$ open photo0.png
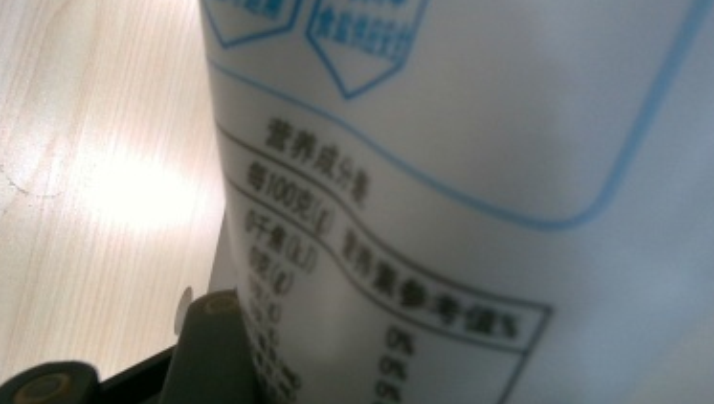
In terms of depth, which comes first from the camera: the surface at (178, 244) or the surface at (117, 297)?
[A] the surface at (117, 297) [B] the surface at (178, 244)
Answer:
A
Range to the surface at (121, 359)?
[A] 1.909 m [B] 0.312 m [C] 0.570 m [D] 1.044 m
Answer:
B
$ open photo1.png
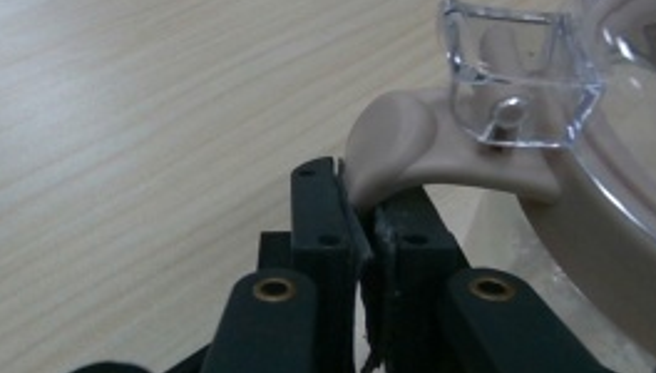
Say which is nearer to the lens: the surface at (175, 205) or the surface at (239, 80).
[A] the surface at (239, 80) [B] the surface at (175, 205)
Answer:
B
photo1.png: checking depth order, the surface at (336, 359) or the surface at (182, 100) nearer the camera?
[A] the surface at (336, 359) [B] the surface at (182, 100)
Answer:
A
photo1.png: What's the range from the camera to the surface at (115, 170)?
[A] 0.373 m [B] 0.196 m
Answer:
B
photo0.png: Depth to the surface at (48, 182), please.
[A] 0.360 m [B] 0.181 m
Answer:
B
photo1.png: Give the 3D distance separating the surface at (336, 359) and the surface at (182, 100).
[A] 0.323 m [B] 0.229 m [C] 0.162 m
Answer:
C
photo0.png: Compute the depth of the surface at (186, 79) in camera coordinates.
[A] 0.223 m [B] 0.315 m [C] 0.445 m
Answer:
B
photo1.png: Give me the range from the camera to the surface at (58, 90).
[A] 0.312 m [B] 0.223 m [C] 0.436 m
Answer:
B
